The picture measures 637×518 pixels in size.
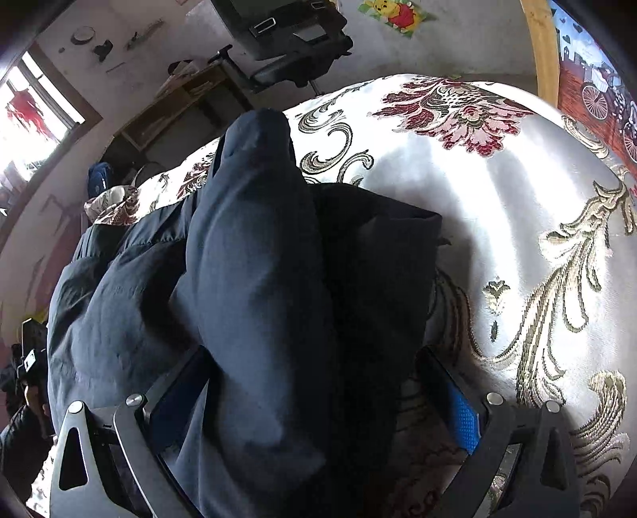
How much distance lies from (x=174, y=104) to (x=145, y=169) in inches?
21.47

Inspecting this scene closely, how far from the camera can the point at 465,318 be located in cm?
8.2

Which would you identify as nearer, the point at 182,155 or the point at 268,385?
the point at 268,385

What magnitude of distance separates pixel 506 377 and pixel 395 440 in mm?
47

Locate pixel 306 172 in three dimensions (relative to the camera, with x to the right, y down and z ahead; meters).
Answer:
(-0.007, -0.087, 0.190)

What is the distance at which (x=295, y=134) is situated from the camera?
23.8 centimetres

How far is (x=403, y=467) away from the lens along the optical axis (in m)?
0.066

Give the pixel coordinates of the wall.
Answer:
[471,40]

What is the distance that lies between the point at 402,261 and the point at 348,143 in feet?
0.447

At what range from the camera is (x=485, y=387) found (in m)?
0.067

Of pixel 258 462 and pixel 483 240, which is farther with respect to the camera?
pixel 483 240

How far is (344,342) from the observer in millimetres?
84

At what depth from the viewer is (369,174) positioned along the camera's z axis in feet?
0.477

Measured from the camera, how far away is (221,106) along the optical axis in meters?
1.460

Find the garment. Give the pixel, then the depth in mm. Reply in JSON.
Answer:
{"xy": [254, 279], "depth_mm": 72}

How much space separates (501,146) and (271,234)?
12.8 centimetres

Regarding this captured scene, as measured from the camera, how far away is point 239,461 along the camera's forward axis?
61 mm

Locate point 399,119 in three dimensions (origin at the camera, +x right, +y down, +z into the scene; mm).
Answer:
(66, -123, 153)
